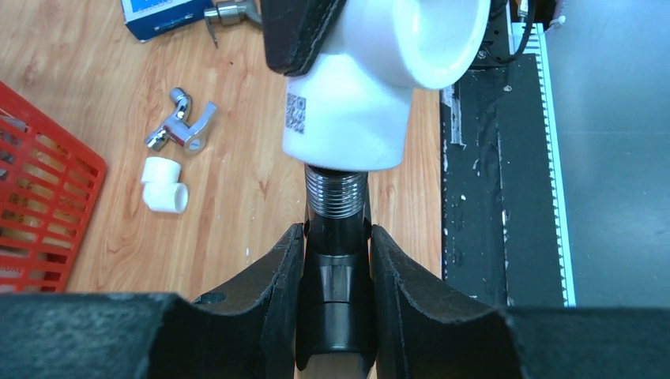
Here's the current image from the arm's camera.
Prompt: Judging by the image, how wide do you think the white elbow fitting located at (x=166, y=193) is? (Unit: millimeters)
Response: Approximately 47 millimeters

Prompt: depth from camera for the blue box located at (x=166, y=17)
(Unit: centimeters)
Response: Approximately 44.9 centimeters

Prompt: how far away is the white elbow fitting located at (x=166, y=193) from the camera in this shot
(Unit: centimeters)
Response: Approximately 36.8 centimeters

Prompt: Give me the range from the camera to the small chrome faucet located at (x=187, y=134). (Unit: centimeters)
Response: Approximately 39.2 centimeters

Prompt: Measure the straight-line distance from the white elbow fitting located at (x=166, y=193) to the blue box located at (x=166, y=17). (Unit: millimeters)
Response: Approximately 250 millimeters

